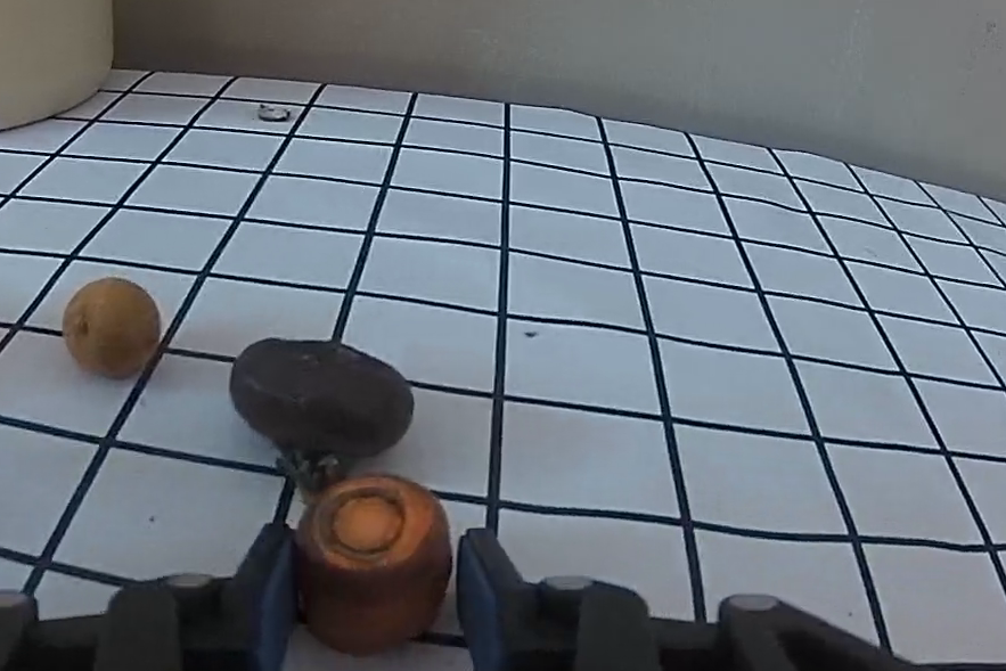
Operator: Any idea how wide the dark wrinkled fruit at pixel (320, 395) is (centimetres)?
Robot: 2.7 centimetres
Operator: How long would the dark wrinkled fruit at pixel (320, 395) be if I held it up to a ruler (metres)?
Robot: 0.043 metres
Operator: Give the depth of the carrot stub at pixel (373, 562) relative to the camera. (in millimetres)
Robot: 134 millimetres
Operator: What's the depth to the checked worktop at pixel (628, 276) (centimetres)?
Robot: 29.2 centimetres
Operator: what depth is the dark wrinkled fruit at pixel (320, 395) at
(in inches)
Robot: 7.5 inches
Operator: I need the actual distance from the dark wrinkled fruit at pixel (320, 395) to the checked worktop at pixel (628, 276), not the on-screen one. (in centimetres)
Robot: 14.9 centimetres
